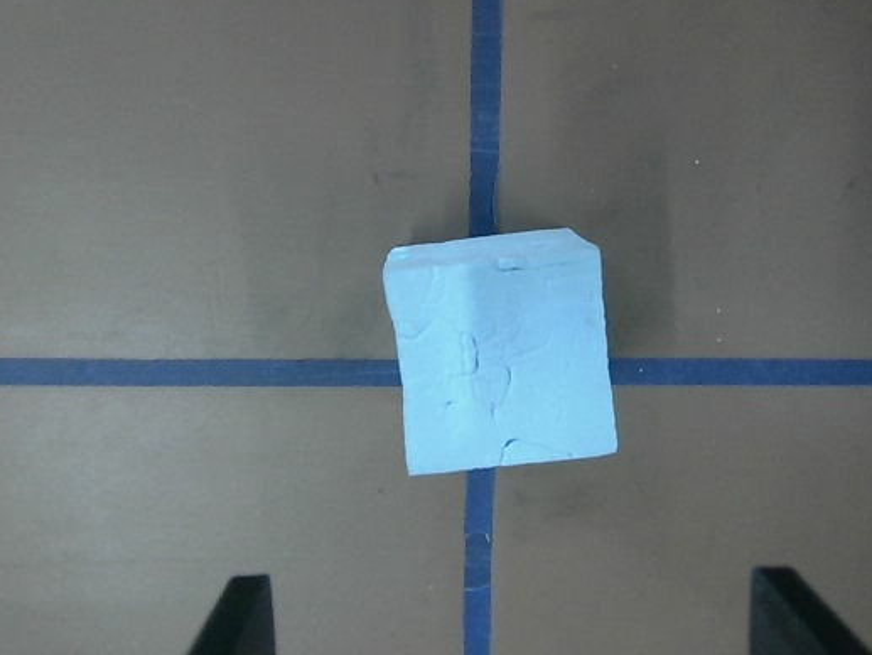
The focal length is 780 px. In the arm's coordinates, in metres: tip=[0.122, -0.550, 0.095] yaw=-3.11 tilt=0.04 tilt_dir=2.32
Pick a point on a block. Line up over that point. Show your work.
Block: at (500, 321)
Spot straight below the gripper: (486, 478)
Error right in the image ≈ 0.004 m
Error up in the image ≈ 0.045 m
Image right, in the arm's axes = (cos(yaw), sin(yaw)) = (cos(-3.11), sin(-3.11)) = (-1.000, -0.032)
Image up, in the arm's axes = (-sin(yaw), cos(yaw)) = (0.032, -1.000)
Move = error right × image right + error up × image up = 0.004 × (-1.000, -0.032) + 0.045 × (0.032, -1.000) = (-0.003, -0.045) m
Goal = tip + move = (0.122, -0.550) + (-0.003, -0.045) = (0.119, -0.595) m
Distance to move = √((-0.003)² + (-0.045)²) = 0.045 m
Lined up to begin with (within 0.02 m)? 0.045 ≥ 0.02, so no
